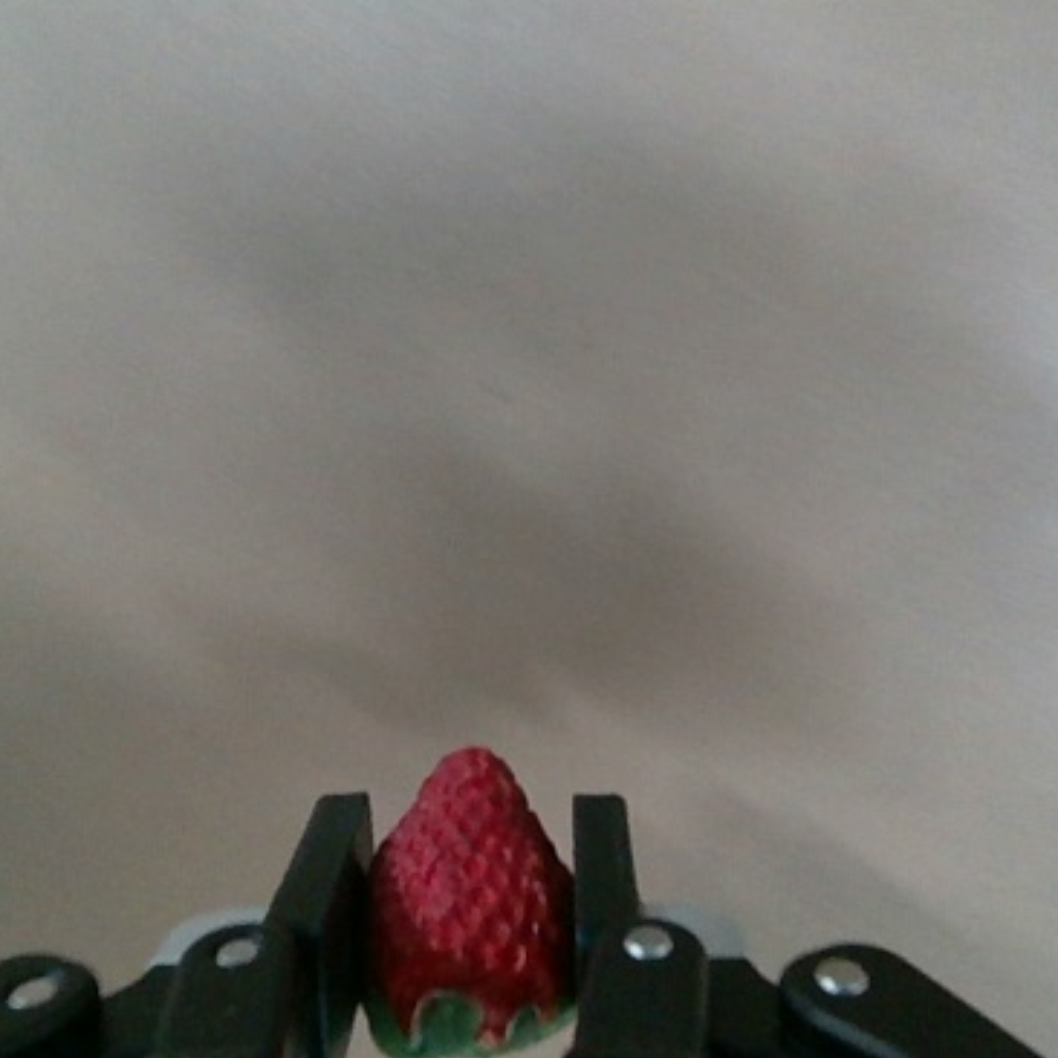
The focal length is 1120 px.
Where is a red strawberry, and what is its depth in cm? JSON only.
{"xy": [472, 903], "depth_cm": 13.4}
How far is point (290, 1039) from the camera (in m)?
0.106
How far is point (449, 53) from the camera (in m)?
0.198
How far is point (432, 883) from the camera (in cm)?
13.7
